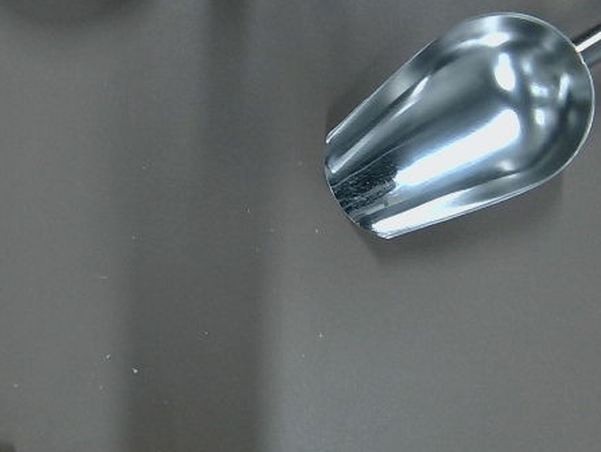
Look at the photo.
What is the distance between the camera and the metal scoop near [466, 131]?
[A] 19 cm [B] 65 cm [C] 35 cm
[C]
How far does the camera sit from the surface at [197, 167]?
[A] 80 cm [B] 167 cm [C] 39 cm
[C]
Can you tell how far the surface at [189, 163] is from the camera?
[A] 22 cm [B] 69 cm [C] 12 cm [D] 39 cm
[D]
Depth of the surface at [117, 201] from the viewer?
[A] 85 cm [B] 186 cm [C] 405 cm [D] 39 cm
[D]
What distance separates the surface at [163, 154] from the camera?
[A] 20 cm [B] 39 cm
[B]
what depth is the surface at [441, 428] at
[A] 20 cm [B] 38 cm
[B]
